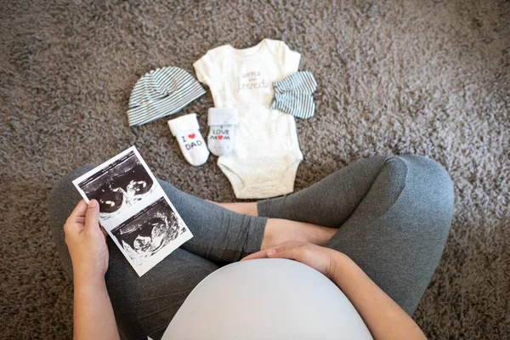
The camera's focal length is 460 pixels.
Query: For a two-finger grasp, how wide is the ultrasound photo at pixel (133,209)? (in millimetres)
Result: ~113 millimetres
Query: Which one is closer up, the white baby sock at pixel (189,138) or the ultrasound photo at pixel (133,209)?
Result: the ultrasound photo
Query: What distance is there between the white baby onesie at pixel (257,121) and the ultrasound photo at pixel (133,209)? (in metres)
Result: ~0.363 metres
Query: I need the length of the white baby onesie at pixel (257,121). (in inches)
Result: ~12.8 inches
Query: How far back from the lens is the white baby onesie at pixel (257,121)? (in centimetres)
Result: ~100.3 centimetres
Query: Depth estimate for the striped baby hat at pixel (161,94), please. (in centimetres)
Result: ~100.5 centimetres
